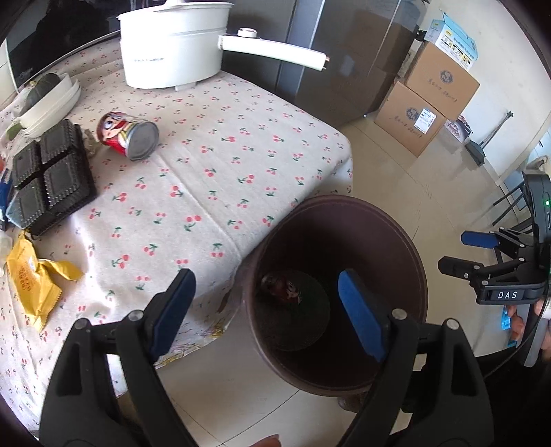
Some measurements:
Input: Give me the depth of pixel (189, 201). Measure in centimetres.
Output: Approximately 19.7 centimetres
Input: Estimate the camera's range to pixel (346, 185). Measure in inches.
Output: Approximately 13.1 inches
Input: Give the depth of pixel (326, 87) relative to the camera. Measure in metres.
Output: Approximately 0.502 metres
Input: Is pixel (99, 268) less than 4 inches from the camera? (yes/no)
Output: No
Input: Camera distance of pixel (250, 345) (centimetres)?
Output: Approximately 41.0 centimetres
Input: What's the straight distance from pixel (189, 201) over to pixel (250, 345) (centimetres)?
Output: Approximately 37.3 centimetres
